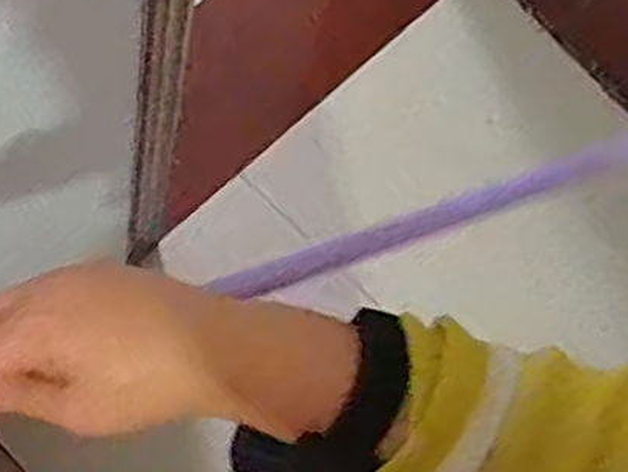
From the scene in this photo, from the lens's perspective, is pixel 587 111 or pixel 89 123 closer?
pixel 89 123

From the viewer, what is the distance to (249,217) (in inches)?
69.27

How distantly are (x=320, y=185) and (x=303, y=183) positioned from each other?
0.032 meters

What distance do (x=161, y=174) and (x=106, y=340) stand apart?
89.9 centimetres

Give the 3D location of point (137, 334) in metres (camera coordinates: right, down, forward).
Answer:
(-0.074, 0.041, 0.384)

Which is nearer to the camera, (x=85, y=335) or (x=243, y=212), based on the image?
(x=85, y=335)

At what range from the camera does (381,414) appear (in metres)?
0.428

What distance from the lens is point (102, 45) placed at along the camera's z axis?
92.0 cm

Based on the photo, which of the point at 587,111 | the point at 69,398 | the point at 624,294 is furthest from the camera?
the point at 587,111

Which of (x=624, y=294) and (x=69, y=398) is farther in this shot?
(x=624, y=294)

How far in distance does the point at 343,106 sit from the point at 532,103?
0.321m

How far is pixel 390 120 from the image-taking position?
177.9 centimetres

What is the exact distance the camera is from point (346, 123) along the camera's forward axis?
1.775m

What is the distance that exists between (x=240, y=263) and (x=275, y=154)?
211 millimetres

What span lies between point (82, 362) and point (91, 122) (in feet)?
2.706

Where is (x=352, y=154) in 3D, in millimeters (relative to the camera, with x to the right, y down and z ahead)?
(60, -150, 1832)

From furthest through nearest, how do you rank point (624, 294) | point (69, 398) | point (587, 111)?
point (587, 111)
point (624, 294)
point (69, 398)

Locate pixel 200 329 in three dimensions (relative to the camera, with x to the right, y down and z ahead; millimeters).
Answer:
(-48, 39, 387)

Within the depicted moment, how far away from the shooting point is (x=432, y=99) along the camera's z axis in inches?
68.52

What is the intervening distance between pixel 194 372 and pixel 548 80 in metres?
1.441

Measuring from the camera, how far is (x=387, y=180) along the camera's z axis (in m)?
1.871

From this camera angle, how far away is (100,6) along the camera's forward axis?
88.0 centimetres

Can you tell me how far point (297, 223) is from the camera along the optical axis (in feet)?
5.831
